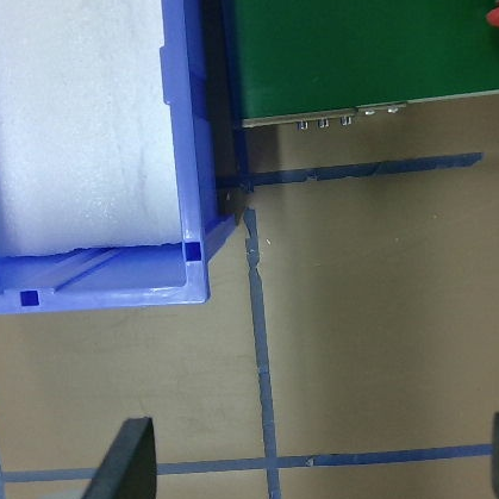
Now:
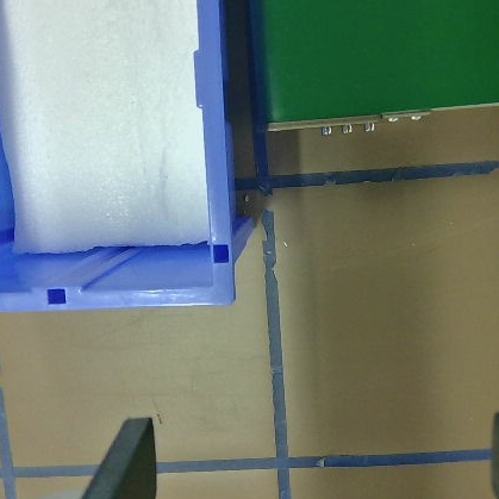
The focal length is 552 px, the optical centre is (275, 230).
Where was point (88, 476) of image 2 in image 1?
[80, 479]
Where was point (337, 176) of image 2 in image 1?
[318, 172]
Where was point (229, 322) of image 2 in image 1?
[214, 321]
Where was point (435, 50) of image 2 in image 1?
[408, 41]
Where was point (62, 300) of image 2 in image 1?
[35, 302]
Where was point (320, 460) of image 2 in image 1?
[310, 459]
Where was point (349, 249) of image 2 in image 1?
[332, 245]
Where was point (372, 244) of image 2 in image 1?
[355, 240]
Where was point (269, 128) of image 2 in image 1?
[244, 124]
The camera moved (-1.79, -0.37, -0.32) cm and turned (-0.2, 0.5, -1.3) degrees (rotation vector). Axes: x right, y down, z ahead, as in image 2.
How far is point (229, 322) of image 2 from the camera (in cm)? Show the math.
Match in image 1: (214, 321)
Lens distortion: small
Corrected for the turn = (214, 321) rotated by (0.2, -0.5, 1.3) degrees = (207, 318)
Parallax in x = 207 - 229 = -22 px
Pixels from centre = 207 - 275 = -68 px
Depth = (focal length × move right - pixels from centre × move ahead) / parallax = (552 × (-1.79) - (-68) × (-0.32)) / (-22) = (-988.08 - 21.76) / (-22) = -1009.84 / (-22) = 45.9 cm
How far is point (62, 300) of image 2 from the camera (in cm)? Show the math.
Match in image 1: (35, 302)
Lens distortion: small
Corrected for the turn = (35, 302) rotated by (0.2, -0.5, 1.3) degrees = (28, 295)
Parallax in x = 28 - 62 = -34 px
Pixels from centre = 28 - 275 = -247 px
Depth = (focal length × move right - pixels from centre × move ahead) / parallax = (552 × (-1.79) - (-247) × (-0.32)) / (-34) = (-988.08 - 79.04) / (-34) = -1067.12 / (-34) = 31.4 cm
